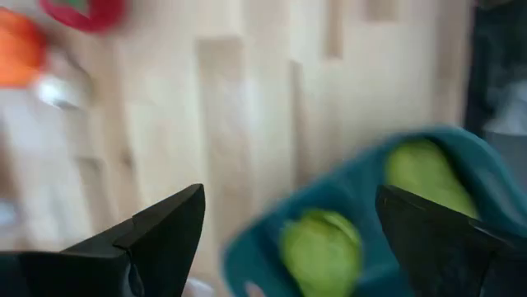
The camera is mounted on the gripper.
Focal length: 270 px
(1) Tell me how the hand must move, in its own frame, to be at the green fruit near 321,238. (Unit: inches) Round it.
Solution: Right by 1 inch, down by 4 inches, forward by 4 inches
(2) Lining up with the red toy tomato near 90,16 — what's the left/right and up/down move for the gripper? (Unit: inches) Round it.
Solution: Left by 6 inches, up by 3 inches
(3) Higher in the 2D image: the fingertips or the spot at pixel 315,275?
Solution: The fingertips
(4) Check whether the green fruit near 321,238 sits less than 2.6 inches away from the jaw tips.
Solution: No
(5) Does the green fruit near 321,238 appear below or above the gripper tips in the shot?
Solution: Below
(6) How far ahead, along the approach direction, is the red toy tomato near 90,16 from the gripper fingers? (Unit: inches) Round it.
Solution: Approximately 6 inches
